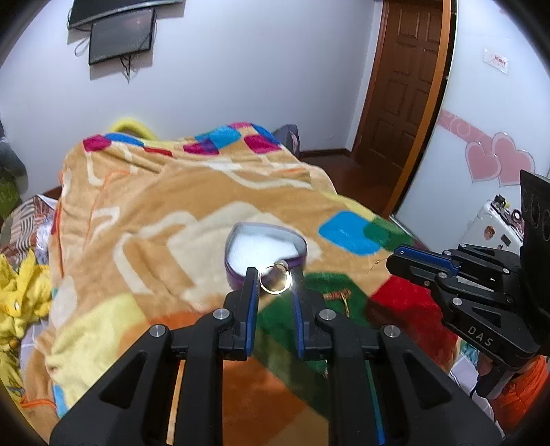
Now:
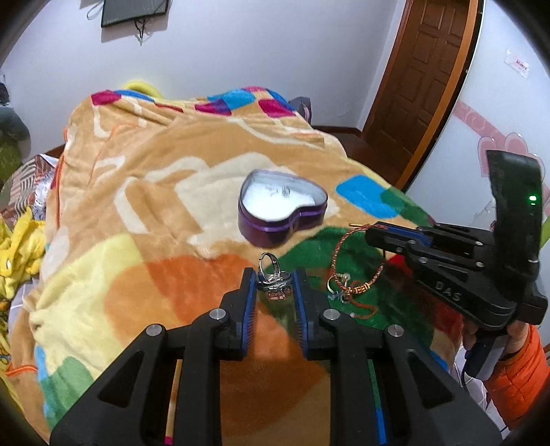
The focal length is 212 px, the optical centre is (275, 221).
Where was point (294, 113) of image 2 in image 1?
[280, 147]
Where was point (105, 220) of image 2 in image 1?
[107, 276]
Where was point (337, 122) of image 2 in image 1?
[326, 145]
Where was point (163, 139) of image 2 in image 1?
[153, 193]
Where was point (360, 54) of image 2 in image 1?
[342, 74]
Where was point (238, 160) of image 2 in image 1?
[224, 211]
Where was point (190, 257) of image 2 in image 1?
[185, 312]
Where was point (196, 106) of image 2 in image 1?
[184, 147]
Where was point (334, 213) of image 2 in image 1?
[317, 257]
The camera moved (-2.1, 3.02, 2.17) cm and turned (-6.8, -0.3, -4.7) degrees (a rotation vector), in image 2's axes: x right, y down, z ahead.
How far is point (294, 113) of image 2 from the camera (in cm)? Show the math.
Same point in image 1: (280, 147)
Lens distortion: too large to triangulate
Estimated depth ~ 67.4 cm
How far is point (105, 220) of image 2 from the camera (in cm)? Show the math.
Same point in image 1: (107, 276)
Lens distortion: too large to triangulate
Estimated depth ~ 18.7 cm
